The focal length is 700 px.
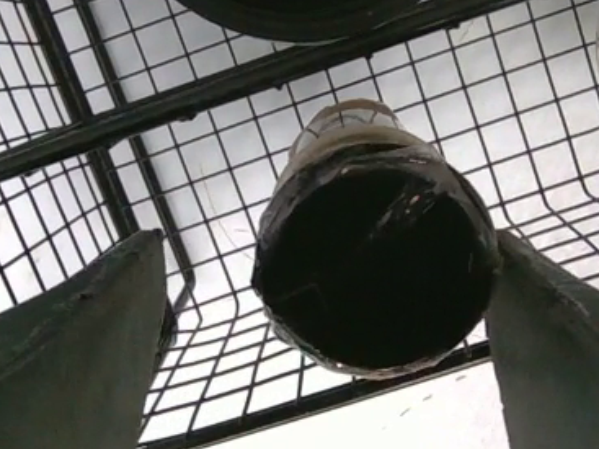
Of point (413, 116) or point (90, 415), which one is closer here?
point (90, 415)

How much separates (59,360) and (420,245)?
5.8cm

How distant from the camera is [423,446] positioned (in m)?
0.292

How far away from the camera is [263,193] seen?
0.862 feet

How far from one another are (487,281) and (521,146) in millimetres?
151

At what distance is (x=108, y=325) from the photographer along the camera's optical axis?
0.114 metres

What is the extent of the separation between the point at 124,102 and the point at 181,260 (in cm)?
6.4

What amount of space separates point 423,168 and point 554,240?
0.165m

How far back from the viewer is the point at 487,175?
0.840ft

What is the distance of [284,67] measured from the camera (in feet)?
0.345

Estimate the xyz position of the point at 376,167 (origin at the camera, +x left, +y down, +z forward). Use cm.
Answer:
(-1.3, -1.0, 11.6)

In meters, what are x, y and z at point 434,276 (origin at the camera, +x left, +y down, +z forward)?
(-0.023, 0.009, 0.118)

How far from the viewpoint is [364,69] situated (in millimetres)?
244

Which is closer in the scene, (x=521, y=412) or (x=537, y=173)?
(x=521, y=412)

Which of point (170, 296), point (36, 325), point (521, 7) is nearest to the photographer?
point (36, 325)

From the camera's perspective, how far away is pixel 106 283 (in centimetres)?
11.5

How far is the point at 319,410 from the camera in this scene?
0.158 meters

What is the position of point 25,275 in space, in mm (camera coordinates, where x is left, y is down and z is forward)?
(106, 19, 279)

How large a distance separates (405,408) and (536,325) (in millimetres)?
185

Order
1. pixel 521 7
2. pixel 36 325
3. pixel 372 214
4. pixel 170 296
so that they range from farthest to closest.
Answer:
1. pixel 170 296
2. pixel 521 7
3. pixel 372 214
4. pixel 36 325

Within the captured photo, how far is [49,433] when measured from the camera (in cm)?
9.3

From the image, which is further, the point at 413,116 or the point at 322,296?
the point at 413,116
